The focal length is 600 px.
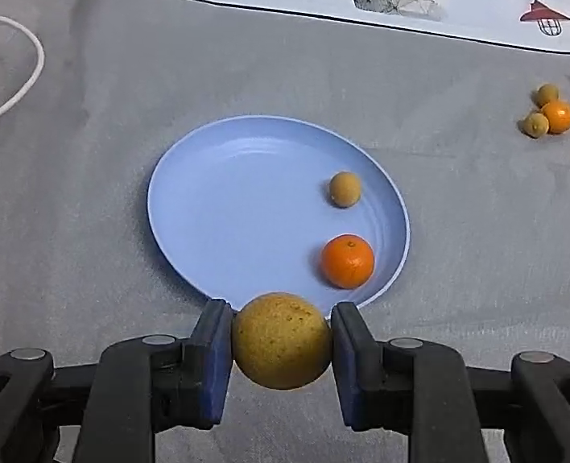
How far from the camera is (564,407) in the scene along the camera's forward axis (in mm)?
80

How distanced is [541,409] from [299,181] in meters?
0.403

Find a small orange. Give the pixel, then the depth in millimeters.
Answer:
(347, 261), 412 millimeters

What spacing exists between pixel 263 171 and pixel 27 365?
39.2cm

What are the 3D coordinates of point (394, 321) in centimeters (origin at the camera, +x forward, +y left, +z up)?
(41.8, -7.7, -6.5)

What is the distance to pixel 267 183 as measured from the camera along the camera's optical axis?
18.49 inches

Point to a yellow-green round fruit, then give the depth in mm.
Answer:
[280,341], 129 mm

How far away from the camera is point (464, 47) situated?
0.655m

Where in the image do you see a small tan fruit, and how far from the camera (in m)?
[344,188], 0.462 m

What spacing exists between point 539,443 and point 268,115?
43.3cm

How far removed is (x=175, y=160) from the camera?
1.475ft

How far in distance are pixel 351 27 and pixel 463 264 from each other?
32.2 centimetres

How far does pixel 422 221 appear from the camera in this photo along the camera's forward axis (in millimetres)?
483

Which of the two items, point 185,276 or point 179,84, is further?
point 179,84

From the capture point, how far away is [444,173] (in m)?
0.521

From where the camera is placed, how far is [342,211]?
0.465 m

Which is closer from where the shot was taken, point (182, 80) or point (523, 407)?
point (523, 407)

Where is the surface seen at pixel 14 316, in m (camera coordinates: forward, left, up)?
(0.332, 0.161, -0.053)

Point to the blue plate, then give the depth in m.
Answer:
[222, 212], 0.445 m

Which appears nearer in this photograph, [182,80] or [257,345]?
[257,345]

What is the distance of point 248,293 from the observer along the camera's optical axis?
407 millimetres
